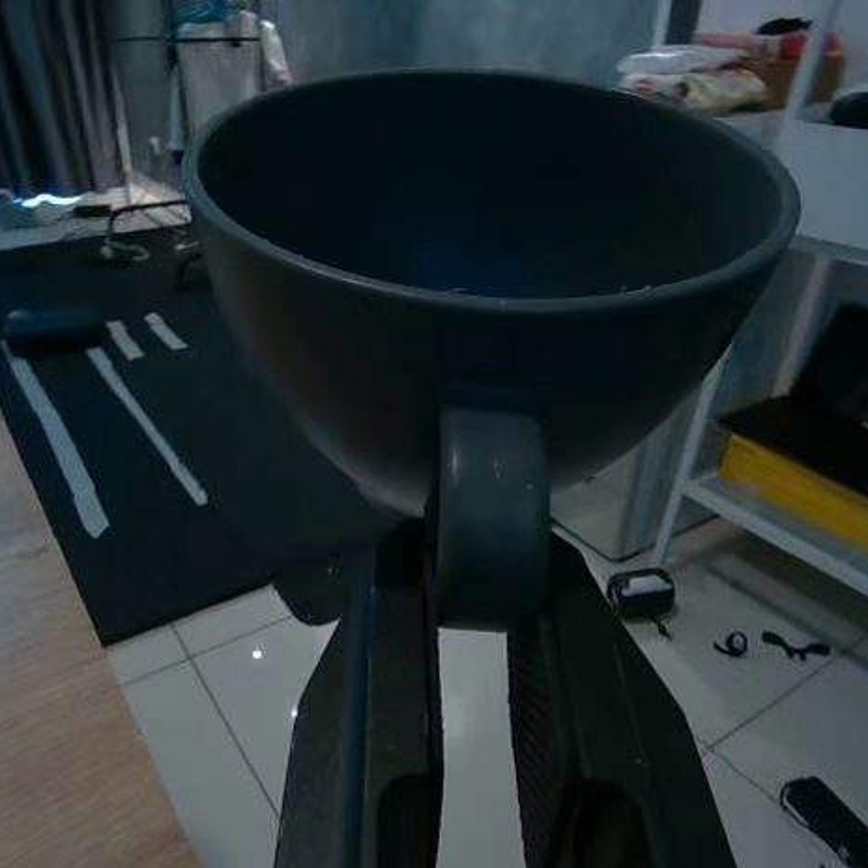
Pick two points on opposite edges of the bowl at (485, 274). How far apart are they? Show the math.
True size ≈ 7.6 cm
Opposite edges: (230, 323), (799, 214)
Size in the image = √((799 - 230)² + (323 - 214)²) = 579 px
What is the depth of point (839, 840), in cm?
86.3
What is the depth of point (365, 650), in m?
0.078
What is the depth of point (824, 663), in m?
1.098
